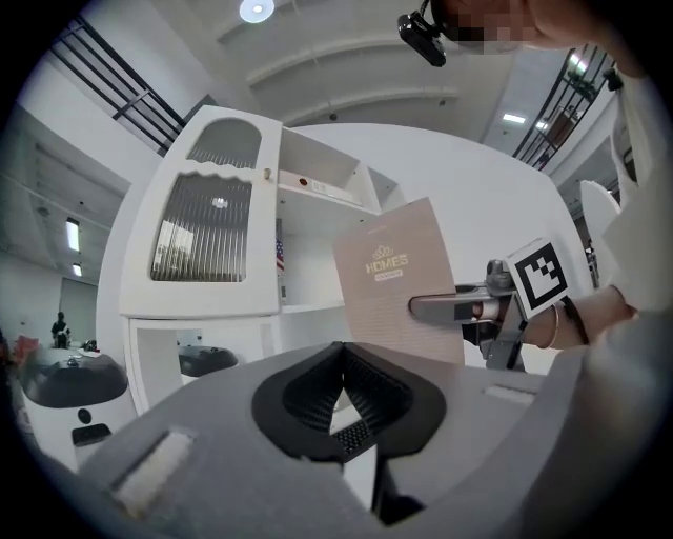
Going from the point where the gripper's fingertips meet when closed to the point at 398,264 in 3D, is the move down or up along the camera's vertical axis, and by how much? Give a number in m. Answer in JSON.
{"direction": "up", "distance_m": 0.058}

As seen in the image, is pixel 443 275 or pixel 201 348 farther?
pixel 201 348

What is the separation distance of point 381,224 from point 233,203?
0.311m

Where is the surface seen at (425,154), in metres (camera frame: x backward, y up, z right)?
(-0.924, 0.828, 0.636)

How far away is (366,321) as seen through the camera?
256 millimetres

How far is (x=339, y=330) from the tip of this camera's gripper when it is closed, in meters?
0.854

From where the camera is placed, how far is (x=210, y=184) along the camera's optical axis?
0.278 meters

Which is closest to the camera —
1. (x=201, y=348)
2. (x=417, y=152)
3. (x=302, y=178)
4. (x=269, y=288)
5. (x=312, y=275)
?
(x=269, y=288)

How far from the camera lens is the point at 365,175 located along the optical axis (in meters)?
0.660

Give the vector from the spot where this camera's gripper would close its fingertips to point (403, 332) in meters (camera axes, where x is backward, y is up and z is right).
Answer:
(-0.110, -0.044, 0.091)

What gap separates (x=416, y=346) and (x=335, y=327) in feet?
2.479

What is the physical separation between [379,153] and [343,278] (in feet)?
3.889

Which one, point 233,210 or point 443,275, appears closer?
point 443,275

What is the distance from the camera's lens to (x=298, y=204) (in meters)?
0.466

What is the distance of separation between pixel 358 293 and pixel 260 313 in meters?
0.180

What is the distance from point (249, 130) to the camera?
0.367m

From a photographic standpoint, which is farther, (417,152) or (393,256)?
(417,152)

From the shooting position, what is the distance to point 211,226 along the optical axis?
26.4 centimetres

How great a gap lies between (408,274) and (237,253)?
307mm

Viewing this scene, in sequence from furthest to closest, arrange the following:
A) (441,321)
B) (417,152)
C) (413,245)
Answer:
1. (417,152)
2. (413,245)
3. (441,321)

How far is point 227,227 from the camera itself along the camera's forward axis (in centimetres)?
28.2

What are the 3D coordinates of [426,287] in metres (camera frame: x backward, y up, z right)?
(-0.201, -0.028, 0.122)

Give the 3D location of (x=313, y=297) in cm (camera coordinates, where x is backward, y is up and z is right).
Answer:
(-61.9, -11.8, -9.5)

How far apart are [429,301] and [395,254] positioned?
0.082 metres

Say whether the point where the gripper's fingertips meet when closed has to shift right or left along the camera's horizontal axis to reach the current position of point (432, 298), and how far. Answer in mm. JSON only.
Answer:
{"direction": "right", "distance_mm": 113}

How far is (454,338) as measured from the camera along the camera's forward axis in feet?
0.569

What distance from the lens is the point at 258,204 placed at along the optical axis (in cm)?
32.2
